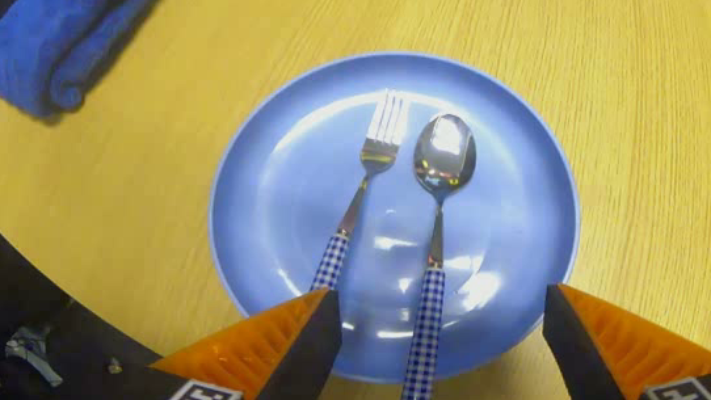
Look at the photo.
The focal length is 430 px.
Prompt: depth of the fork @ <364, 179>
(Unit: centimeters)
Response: The camera is 25.5 cm from the fork @ <364, 179>.

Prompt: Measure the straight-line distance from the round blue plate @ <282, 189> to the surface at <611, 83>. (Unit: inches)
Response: They're about 9.5 in apart.

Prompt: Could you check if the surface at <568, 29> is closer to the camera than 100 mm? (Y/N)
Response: N

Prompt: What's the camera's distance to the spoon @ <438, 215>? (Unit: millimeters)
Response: 241 mm or so.

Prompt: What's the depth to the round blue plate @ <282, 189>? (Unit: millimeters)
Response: 260 mm.

